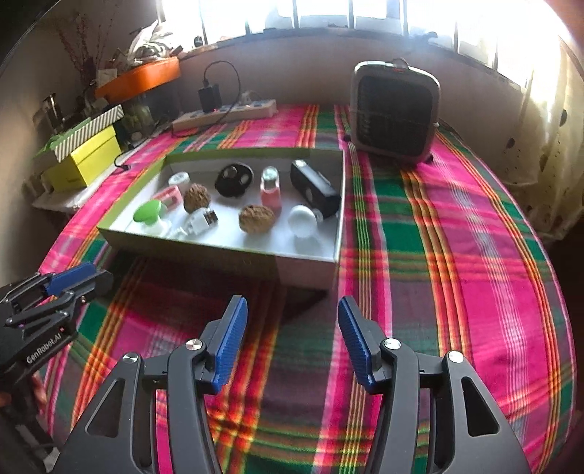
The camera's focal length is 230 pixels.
the white ball at pixel (303, 222) physical width: 2.2 cm
depth of the white ball at pixel (303, 222): 17.6 cm
